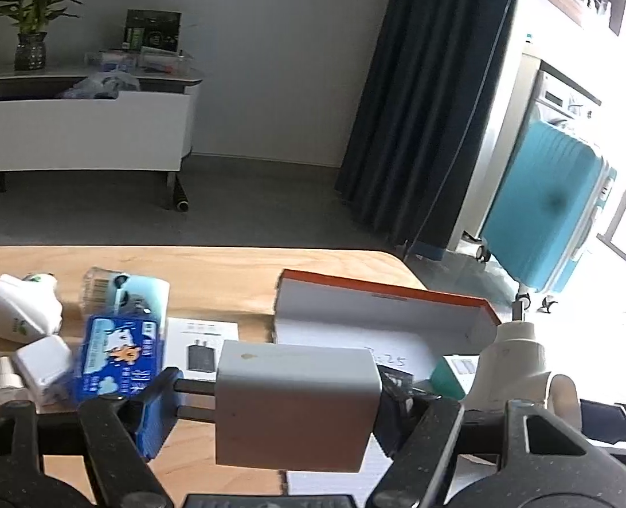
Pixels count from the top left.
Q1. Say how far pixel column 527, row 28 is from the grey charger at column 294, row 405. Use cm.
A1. The distance from pixel column 527, row 28 to the grey charger at column 294, row 405 is 148.4 cm.

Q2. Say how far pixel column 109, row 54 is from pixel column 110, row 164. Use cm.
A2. The distance from pixel column 109, row 54 to pixel column 110, row 164 is 35.0 cm.

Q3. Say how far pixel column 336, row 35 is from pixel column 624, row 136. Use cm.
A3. The distance from pixel column 336, row 35 to pixel column 624, row 136 is 194.6 cm.

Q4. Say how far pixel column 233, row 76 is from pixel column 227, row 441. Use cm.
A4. The distance from pixel column 233, row 76 to pixel column 227, row 441 is 151.9 cm.

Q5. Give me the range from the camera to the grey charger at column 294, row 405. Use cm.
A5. The grey charger at column 294, row 405 appears at a camera distance of 11.3 cm.

